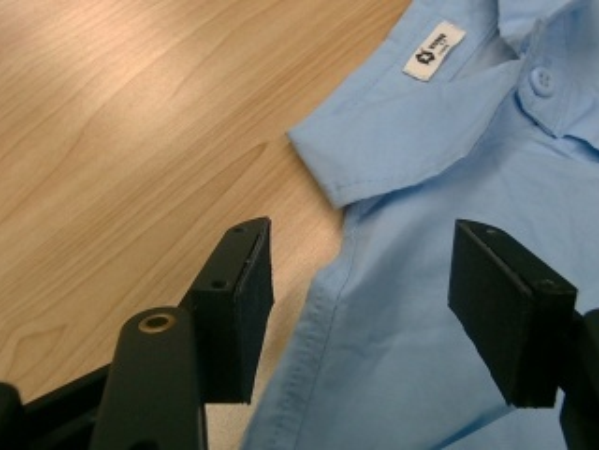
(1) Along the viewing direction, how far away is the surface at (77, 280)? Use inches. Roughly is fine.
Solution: about 5 inches
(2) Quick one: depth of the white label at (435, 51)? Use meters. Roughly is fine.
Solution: about 0.16 meters
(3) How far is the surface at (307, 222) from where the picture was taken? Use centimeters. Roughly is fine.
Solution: about 14 centimeters
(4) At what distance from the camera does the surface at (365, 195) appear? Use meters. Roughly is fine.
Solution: about 0.13 meters
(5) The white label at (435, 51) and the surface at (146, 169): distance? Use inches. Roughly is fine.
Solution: about 5 inches
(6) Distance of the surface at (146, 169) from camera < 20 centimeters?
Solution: yes
